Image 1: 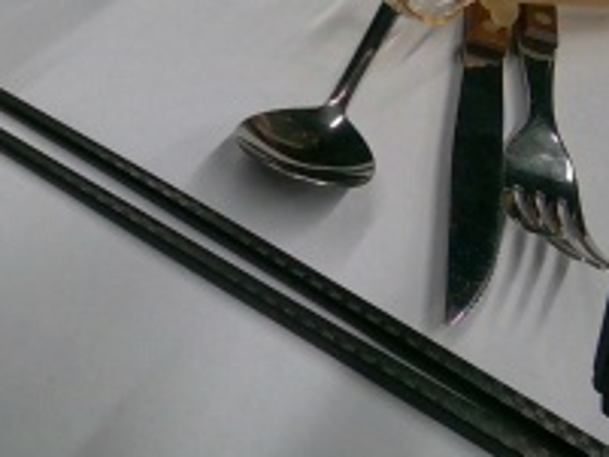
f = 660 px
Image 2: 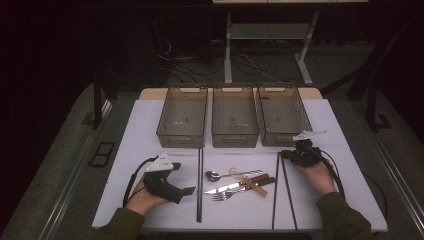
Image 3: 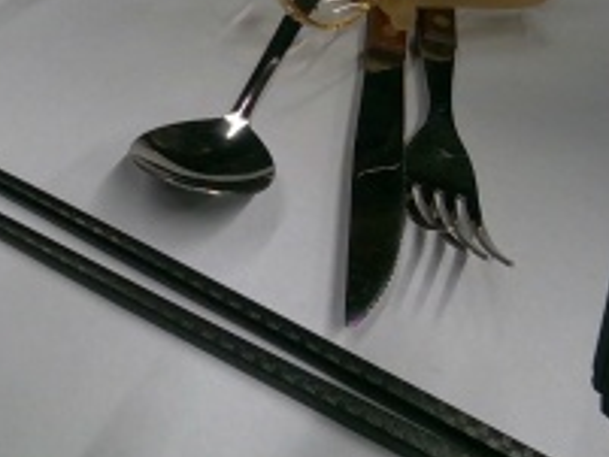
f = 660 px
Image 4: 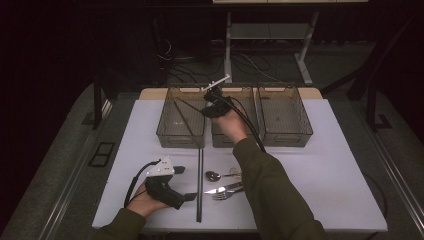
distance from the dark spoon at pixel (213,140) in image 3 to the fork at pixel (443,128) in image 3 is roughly 7.4 centimeters
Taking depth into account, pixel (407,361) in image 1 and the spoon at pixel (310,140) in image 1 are 5.9 centimeters apart.
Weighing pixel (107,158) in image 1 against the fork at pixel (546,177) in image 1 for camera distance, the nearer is pixel (107,158) in image 1.
